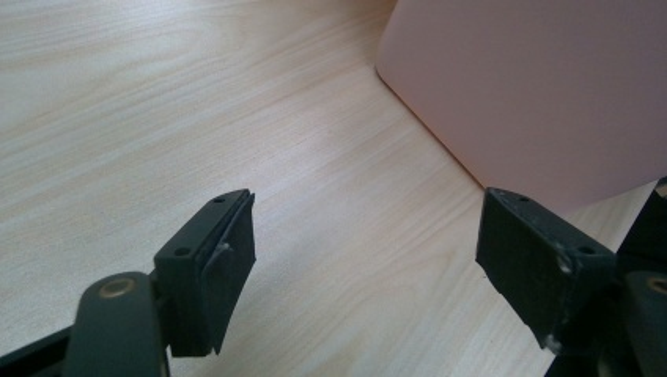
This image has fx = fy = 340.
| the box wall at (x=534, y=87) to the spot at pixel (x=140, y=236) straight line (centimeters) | 19.6 |
